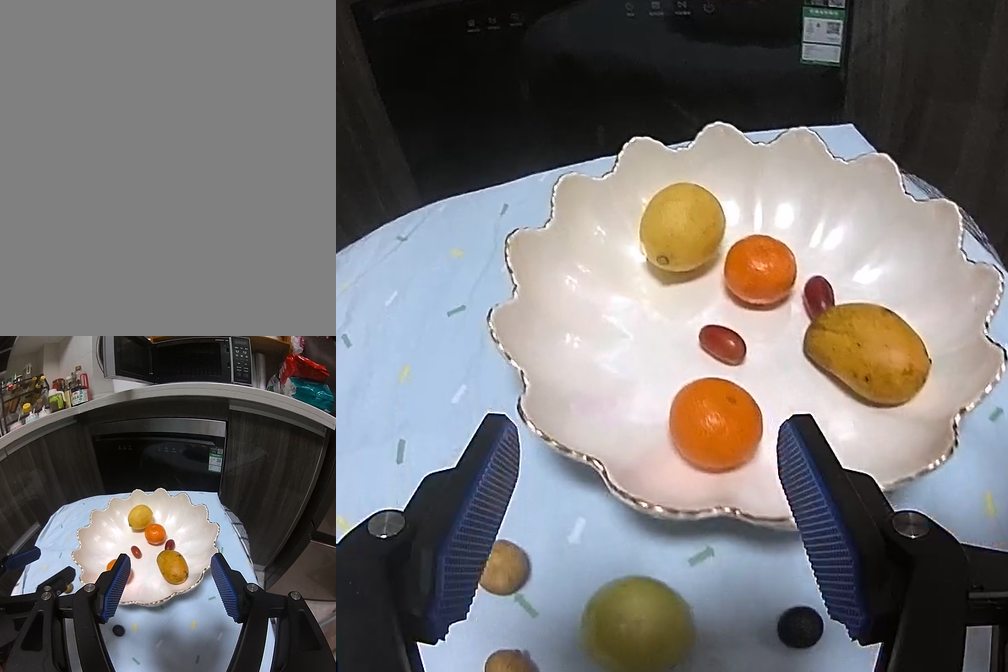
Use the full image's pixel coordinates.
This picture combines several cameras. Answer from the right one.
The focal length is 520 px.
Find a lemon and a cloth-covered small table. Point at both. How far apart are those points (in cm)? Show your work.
Lemon: at (681, 227), depth ~ 31.7 cm
Cloth-covered small table: at (383, 357), depth ~ 32.3 cm
Difference in the image plane ~ 21.9 cm
Depth difference = 32.3 - 31.7 = 0.6 cm
Distance = sqrt(difference in the image plane**2 + depth difference**2) = sqrt(21.9**2 + 0.6**2) = 21.9 cm
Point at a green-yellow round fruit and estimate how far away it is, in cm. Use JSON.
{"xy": [638, 625], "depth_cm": 17.4}
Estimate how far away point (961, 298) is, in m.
0.262
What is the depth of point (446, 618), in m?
0.065
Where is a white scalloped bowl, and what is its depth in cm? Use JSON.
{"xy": [587, 326], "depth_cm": 31.3}
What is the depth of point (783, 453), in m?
0.113
